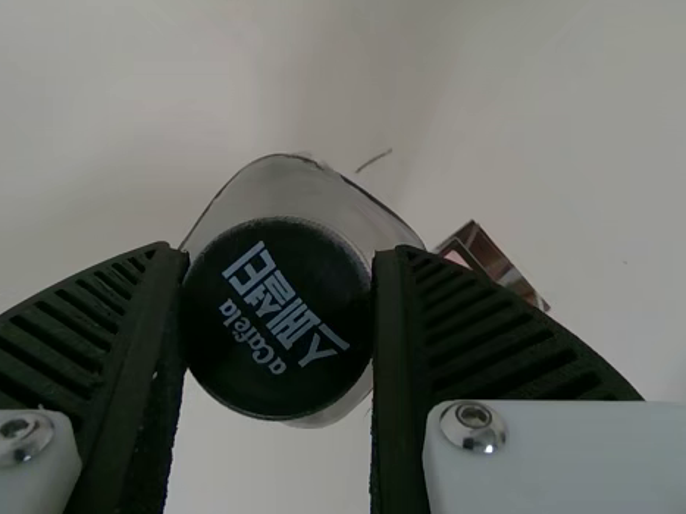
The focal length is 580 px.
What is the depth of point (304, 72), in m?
0.31
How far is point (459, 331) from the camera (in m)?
0.10
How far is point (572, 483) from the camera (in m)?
0.06
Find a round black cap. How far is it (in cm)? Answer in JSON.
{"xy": [278, 334], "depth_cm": 11.5}
